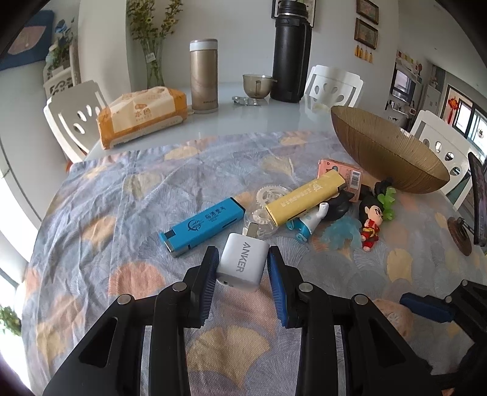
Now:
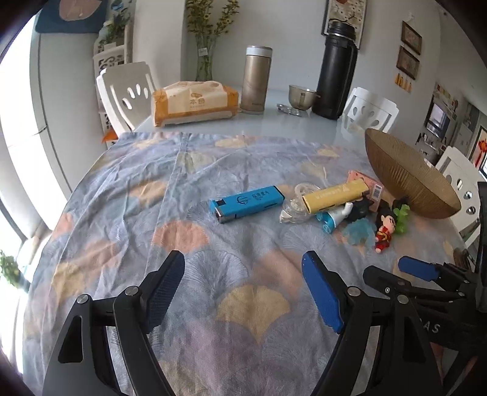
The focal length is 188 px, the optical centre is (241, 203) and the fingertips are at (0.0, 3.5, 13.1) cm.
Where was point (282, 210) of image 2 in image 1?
[244, 227]
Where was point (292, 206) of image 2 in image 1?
[255, 220]
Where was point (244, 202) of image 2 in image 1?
[196, 227]
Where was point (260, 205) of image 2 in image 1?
[216, 227]
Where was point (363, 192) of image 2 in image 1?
[339, 187]
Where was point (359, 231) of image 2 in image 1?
[341, 232]
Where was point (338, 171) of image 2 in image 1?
[307, 159]
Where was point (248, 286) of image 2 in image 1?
[217, 329]
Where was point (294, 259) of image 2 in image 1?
[266, 287]
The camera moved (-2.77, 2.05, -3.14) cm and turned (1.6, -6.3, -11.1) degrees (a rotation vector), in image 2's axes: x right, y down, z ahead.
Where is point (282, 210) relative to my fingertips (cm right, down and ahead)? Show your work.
In image 1: (244, 227)
Lens distortion: small
Corrected for the turn = (244, 227) rotated by (-1.6, 6.3, 11.1) degrees = (259, 235)
Disparity in y = 235 - 210 = 25 px
Pixels from centre = 235 - 203 = 32 px
Depth = (focal length · move down - pixels from centre · move ahead) / disparity = (188 · 2.05 - 32 · (-3.14)) / 25 = (385.4 - (-100.48)) / 25 = 485.88 / 25 = 19.4 cm
Right of the camera ≈ 4.4 cm
Down from the camera ≈ 0.7 cm
Offset = (right, down, depth) - fingertips = (4.4, 0.7, 19.4) - (0.0, 3.5, 13.1) = (4.4, -2.8, 6.3) cm
Is that point where the fingertips would close? no
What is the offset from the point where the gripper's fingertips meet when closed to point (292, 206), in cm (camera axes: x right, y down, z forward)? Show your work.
In image 1: (255, 220)
Lens distortion: small
Corrected for the turn = (255, 220) rotated by (-1.6, 6.3, 11.1) degrees = (272, 230)
Disparity in y = 230 - 206 = 24 px
Pixels from centre = 230 - 203 = 27 px
Depth = (focal length · move down - pixels from centre · move ahead) / disparity = (188 · 2.05 - 27 · (-3.14)) / 24 = (385.4 - (-84.78)) / 24 = 470.18 / 24 = 19.6 cm
Right of the camera ≈ 5.5 cm
Down from the camera ≈ 0.3 cm
Offset = (right, down, depth) - fingertips = (5.5, 0.3, 19.6) - (0.0, 3.5, 13.1) = (5.5, -3.2, 6.5) cm
Is that point where the fingertips would close? no
